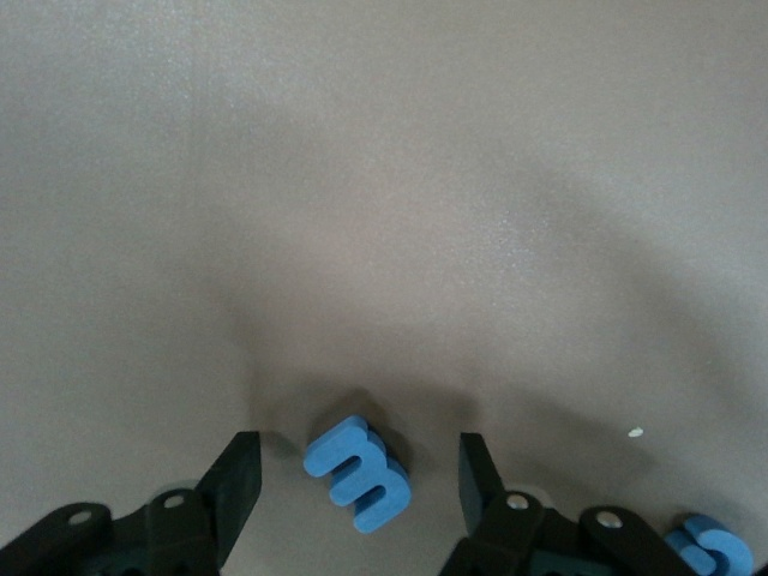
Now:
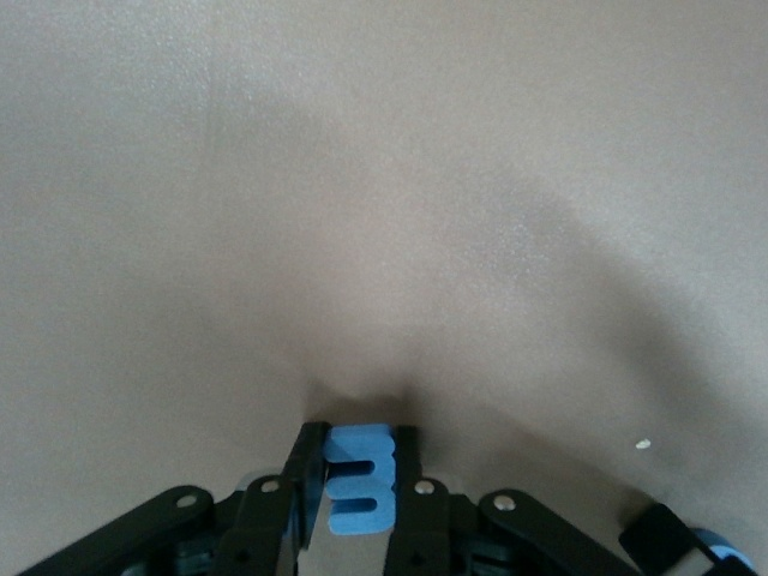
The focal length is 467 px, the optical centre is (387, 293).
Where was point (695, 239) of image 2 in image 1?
[678, 228]
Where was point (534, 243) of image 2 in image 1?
[519, 237]
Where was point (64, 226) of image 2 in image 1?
[53, 239]
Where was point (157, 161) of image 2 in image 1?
[143, 171]
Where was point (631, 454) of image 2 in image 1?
[622, 442]
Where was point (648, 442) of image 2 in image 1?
[641, 430]
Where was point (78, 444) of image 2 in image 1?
[76, 454]
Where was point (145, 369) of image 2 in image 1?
[140, 377]
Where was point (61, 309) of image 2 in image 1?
[54, 321]
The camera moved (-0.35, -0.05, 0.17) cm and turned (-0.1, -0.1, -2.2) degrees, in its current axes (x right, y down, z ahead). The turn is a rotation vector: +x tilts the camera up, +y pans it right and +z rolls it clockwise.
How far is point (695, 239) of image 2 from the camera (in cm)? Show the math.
Same point in image 1: (678, 228)
Lens distortion: small
Corrected for the turn = (678, 228) rotated by (0.1, 0.1, 2.2) degrees = (681, 238)
Parallax in x = 681 − 695 = -14 px
Pixels from centre = 681 − 387 = 294 px
Depth = (focal length × move right − pixels from centre × move ahead) / parallax = (467 × (-0.35) − 294 × 0.17) / (-14) = (-163.45 − 49.98) / (-14) = -213.43 / (-14) = 15.2 cm
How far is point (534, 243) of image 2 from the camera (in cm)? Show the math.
Same point in image 1: (519, 237)
Lens distortion: small
Corrected for the turn = (519, 237) rotated by (0.1, 0.1, 2.2) degrees = (522, 241)
Parallax in x = 522 − 534 = -12 px
Pixels from centre = 522 − 387 = 135 px
Depth = (focal length × move right − pixels from centre × move ahead) / parallax = (467 × (-0.35) − 135 × 0.17) / (-12) = (-163.45 − 22.95) / (-12) = -186.4 / (-12) = 15.5 cm
